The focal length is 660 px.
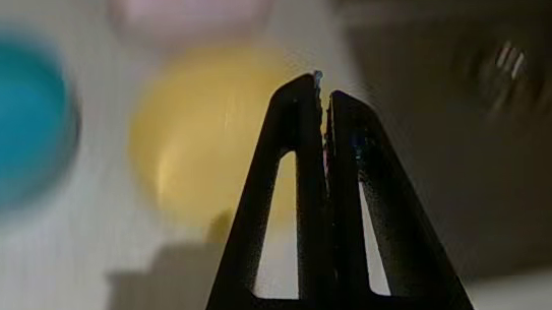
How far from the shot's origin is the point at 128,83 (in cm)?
44.1

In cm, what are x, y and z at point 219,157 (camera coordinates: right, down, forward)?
(-3.7, 0.1, 42.3)

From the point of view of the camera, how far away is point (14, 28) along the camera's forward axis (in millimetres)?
457

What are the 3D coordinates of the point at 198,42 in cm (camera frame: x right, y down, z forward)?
(-5.2, -7.6, 44.3)

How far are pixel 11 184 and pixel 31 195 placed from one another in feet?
0.078

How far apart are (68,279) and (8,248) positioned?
0.134 feet

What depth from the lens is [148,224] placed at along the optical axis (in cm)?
39.4

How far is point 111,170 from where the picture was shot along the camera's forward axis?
0.409 m

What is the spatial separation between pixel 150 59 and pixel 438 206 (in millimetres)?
345

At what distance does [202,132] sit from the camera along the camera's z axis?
0.427 m

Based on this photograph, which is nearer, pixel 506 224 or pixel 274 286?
pixel 274 286

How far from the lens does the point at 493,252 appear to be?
0.646 m

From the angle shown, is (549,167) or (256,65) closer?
(256,65)

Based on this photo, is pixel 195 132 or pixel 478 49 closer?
pixel 195 132

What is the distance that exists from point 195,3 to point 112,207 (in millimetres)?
173

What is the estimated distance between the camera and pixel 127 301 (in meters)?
0.370

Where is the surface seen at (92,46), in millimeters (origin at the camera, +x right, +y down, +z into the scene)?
(-129, -76, 454)

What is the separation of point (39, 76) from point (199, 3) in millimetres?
136

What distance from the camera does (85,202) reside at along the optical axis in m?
0.398

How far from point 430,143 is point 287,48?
0.286 m

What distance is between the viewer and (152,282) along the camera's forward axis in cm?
37.7
